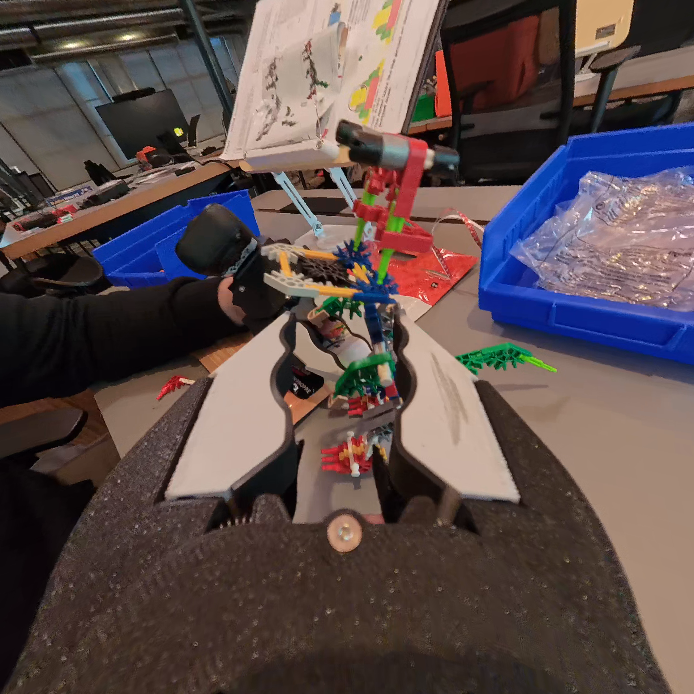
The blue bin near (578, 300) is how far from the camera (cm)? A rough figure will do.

Approximately 24 cm

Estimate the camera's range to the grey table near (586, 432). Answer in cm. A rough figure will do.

Approximately 21 cm

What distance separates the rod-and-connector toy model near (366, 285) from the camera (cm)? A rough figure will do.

Approximately 15 cm

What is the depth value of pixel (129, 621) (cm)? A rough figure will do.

Approximately 4 cm

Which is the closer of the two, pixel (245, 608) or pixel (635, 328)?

Pixel (245, 608)

